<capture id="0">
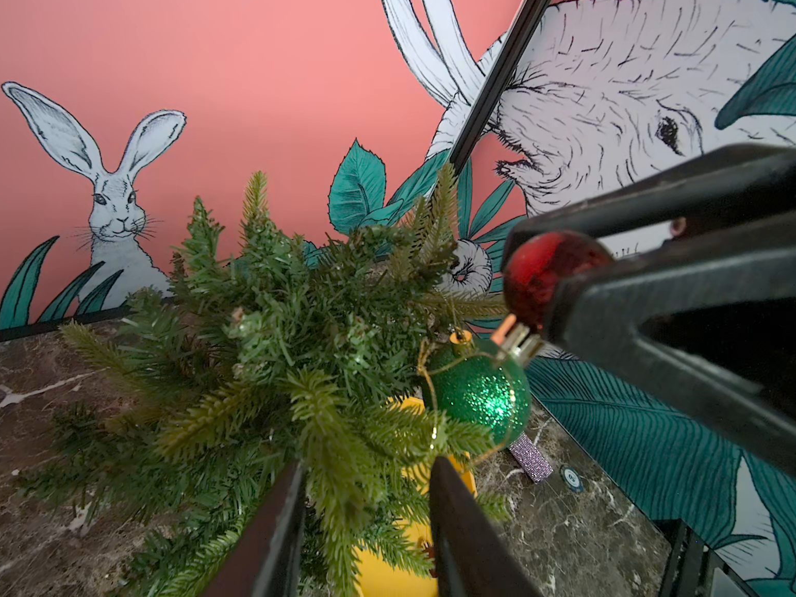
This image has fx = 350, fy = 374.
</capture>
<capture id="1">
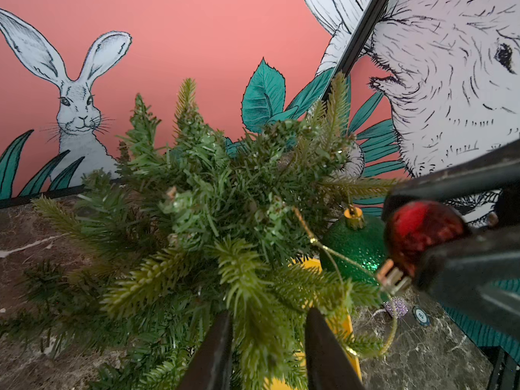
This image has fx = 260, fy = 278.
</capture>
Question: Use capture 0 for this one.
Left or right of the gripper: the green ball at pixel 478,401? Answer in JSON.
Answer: {"answer": "right"}

